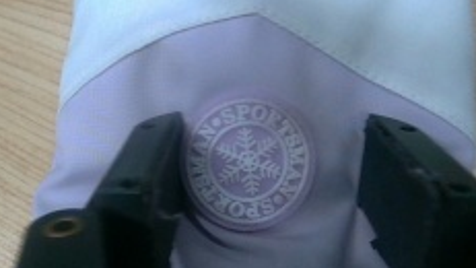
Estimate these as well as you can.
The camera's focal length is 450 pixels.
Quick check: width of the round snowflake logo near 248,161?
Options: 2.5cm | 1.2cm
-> 2.5cm
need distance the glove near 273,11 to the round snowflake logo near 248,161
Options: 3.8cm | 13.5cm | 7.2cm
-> 3.8cm
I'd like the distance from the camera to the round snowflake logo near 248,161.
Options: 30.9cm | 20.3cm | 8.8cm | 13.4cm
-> 8.8cm
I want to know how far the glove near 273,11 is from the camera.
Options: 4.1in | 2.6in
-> 4.1in
